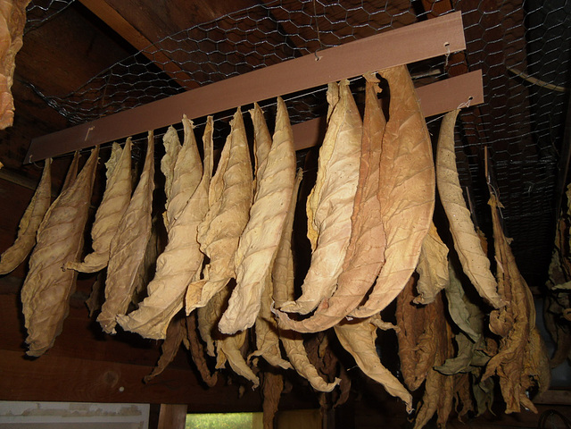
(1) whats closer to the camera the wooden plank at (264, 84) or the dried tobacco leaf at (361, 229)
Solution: dried tobacco leaf
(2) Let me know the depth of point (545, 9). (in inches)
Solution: 53.6
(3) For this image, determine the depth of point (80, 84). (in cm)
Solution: 169.5
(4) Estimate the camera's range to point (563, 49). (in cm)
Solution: 146.0
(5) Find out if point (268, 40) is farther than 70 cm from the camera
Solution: Yes
